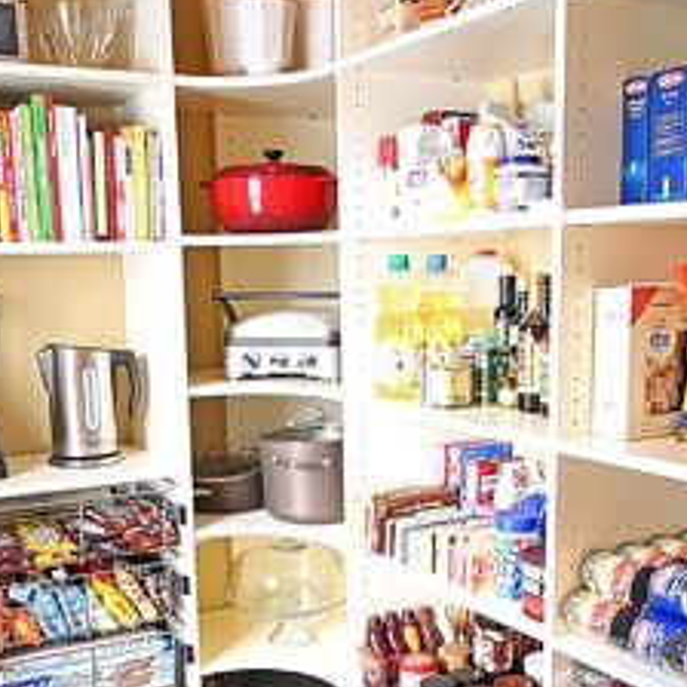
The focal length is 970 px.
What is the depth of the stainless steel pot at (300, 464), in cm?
221.7
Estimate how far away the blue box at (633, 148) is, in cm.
141.4
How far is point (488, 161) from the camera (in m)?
1.655
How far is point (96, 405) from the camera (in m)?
2.145
